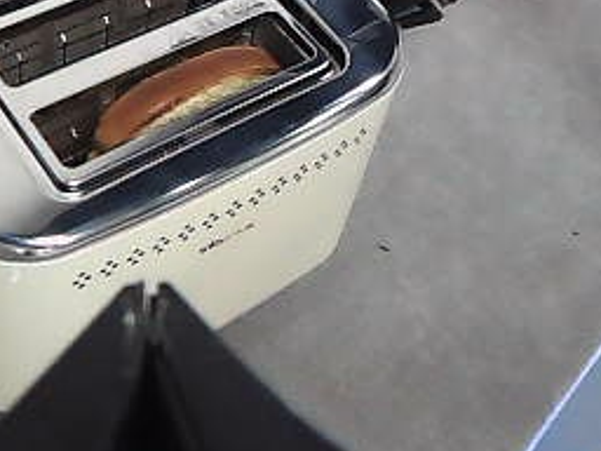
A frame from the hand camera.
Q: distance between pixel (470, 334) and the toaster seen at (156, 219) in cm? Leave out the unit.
26.5

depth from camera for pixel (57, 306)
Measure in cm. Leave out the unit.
46.1

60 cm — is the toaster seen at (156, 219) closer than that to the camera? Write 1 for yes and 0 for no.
1

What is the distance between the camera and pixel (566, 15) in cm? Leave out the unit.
82.5

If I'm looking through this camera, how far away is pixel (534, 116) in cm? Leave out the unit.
76.0

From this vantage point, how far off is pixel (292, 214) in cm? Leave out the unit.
54.4

